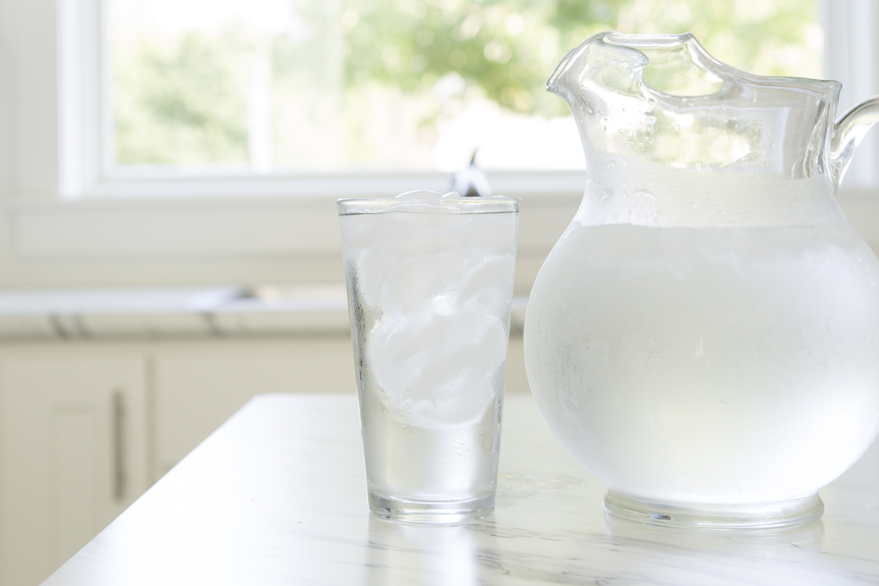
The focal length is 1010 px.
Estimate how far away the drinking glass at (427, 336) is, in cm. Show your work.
Opposite edges: (427, 192), (427, 522)
Actual size ≈ 13.9 cm
Apparent size = 522 - 192 = 330 px
Distance from the camera = focal length · actual size / apparent size = 1010 · 13.9 / 330 = 42.5 cm
